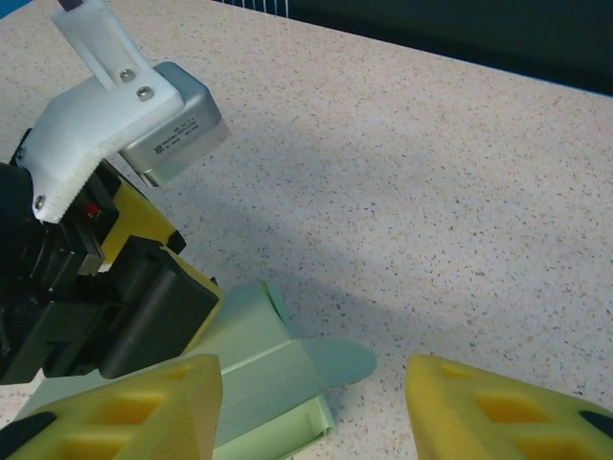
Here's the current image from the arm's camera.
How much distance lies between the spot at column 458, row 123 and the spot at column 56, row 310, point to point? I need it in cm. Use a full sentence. Measured in 3D, the distance from the spot at column 458, row 123 to the spot at column 56, row 310 is 39.7 cm.
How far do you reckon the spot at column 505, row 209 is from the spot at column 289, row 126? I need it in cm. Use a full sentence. The distance of the spot at column 505, row 209 from the spot at column 289, row 126 is about 23.0 cm.
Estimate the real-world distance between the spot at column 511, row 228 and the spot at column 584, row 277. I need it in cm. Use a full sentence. Taking depth into account, the spot at column 511, row 228 and the spot at column 584, row 277 are 6.6 cm apart.
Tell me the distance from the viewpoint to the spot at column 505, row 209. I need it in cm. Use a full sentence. Relative to the camera, the spot at column 505, row 209 sits at a depth of 34.1 cm.
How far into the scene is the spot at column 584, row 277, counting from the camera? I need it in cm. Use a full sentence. Along the camera's viewing axis, the spot at column 584, row 277 is 30.3 cm out.
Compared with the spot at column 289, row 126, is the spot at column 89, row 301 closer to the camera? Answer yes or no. yes
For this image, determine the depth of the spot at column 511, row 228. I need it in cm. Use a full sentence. The spot at column 511, row 228 sits 32.9 cm from the camera.
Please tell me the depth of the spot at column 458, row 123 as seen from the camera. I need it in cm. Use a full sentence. Looking through the camera, the spot at column 458, row 123 is about 40.2 cm away.
